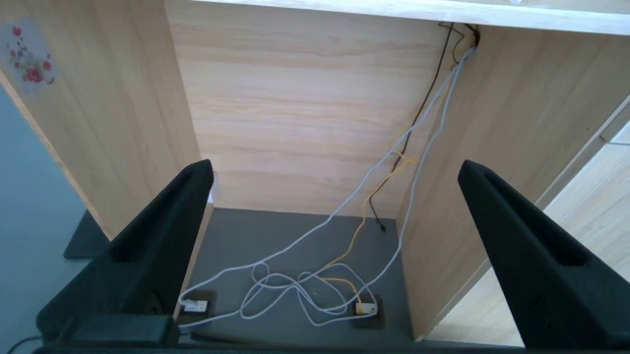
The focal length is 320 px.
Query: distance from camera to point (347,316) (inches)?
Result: Approx. 44.7 inches
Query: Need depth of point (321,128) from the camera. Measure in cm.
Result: Approx. 106.7 centimeters
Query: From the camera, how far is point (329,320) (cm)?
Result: Approx. 112.7 centimeters
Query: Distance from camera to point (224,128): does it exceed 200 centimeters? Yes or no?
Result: No
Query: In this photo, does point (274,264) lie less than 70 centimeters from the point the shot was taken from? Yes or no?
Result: No
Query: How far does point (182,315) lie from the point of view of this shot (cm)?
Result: Approx. 112.1 centimeters
